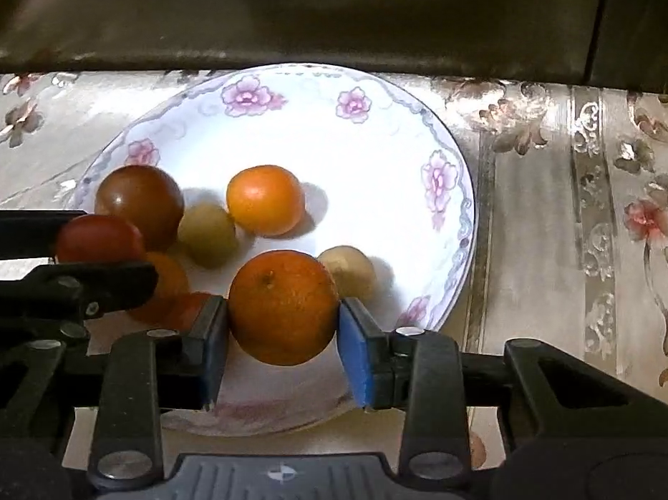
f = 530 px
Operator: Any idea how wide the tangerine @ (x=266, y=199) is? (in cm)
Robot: 3.4 centimetres
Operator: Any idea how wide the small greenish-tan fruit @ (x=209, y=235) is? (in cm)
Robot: 2.9 centimetres
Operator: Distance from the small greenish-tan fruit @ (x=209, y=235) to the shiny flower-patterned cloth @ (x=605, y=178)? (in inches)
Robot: 7.3 inches
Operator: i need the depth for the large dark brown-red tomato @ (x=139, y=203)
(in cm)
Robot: 21.8 centimetres
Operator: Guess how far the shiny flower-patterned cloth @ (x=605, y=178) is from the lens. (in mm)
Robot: 219 millimetres
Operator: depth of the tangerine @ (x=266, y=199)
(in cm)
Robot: 21.9 centimetres
